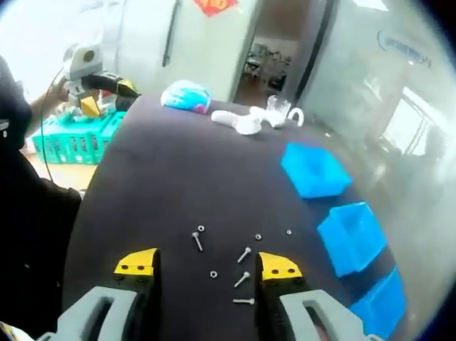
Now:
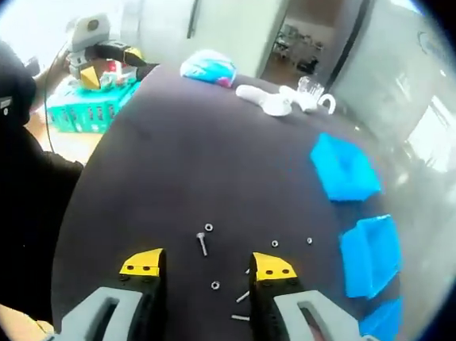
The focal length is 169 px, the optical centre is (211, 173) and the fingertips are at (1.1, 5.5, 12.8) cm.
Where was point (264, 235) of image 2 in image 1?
[248, 230]
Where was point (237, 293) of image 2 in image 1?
[234, 278]
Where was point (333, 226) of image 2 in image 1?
[308, 219]
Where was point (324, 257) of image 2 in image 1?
[306, 245]
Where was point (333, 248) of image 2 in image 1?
[312, 237]
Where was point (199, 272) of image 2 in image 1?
[196, 265]
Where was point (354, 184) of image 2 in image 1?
[325, 181]
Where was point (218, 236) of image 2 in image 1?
[210, 234]
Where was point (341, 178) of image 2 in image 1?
[312, 179]
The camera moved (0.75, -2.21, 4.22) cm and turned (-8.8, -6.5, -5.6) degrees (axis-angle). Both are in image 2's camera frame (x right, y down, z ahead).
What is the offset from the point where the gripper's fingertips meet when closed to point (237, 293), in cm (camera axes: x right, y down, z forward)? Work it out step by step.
Same point in image 1: (234, 278)
Lens distortion: too large to triangulate
Depth by eye ≈ 13.8 cm
Right of the camera ≈ 2.6 cm
Down from the camera ≈ 12.1 cm
Offset = (right, down, depth) − fingertips = (2.6, 12.1, 13.8) − (1.1, 5.5, 12.8) = (1.5, 6.6, 1.0) cm
Would closing now pinch that exact spot? no
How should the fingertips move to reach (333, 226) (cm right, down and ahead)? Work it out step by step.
Same point in image 1: (308, 219)
Lens distortion: too large to triangulate
Depth by eye ≈ 20.4 cm
Right of the camera ≈ 19.0 cm
Down from the camera ≈ 8.2 cm
Offset = (right, down, depth) − fingertips = (19.0, 8.2, 20.4) − (1.1, 5.5, 12.8) = (17.9, 2.7, 7.6) cm
Would closing now pinch that exact spot? no
